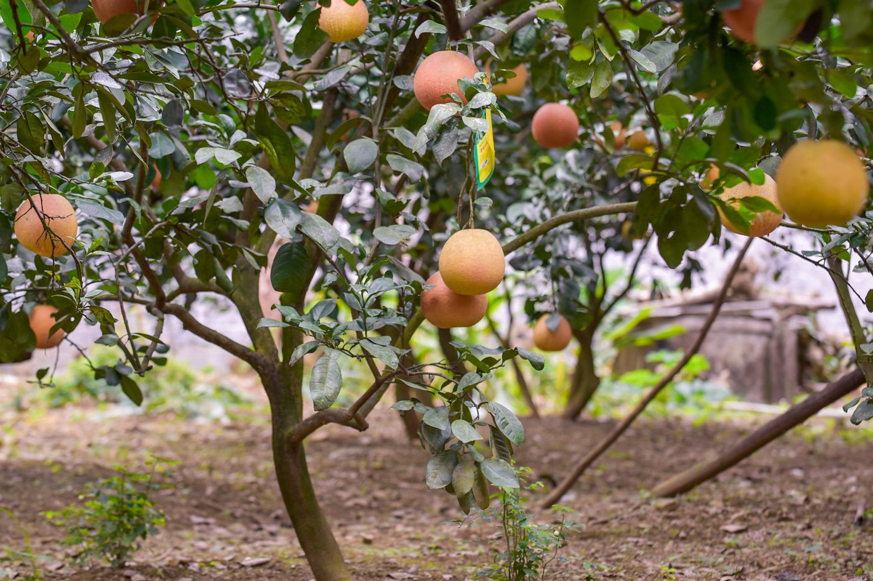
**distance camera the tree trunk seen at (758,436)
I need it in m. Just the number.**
3.50

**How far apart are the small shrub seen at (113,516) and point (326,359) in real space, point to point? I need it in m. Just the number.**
1.16

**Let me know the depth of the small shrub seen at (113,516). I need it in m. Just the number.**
3.11

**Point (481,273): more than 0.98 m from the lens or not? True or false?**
True

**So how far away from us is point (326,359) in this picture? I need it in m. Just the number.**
2.30

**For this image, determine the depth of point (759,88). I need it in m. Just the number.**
1.79

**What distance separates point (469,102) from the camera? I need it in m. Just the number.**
2.24

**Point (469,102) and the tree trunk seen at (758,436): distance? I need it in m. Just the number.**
1.80

